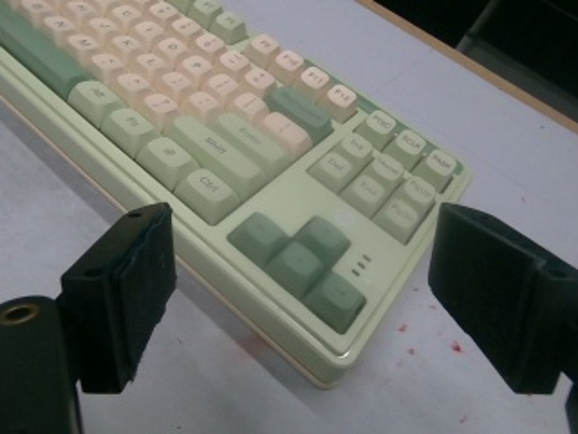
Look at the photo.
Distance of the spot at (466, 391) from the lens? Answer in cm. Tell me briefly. In this image, the depth of the spot at (466, 391) is roughly 17.3 cm.
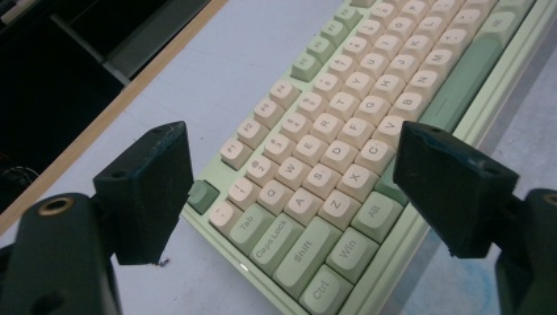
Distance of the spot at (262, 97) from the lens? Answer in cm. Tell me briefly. In this image, the depth of the spot at (262, 97) is roughly 27.5 cm.
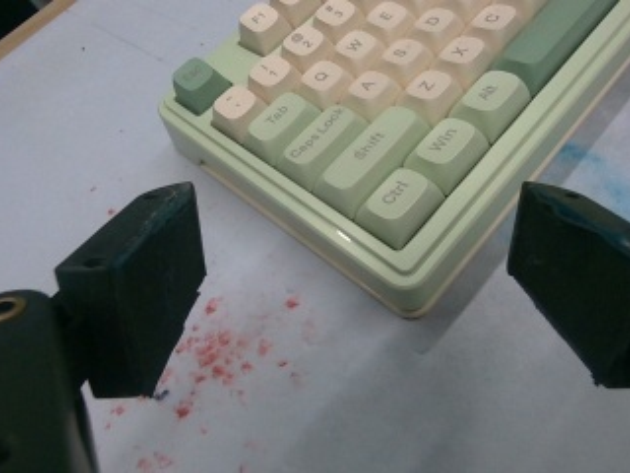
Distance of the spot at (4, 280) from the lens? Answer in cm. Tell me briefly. In this image, the depth of the spot at (4, 280) is roughly 20.4 cm.
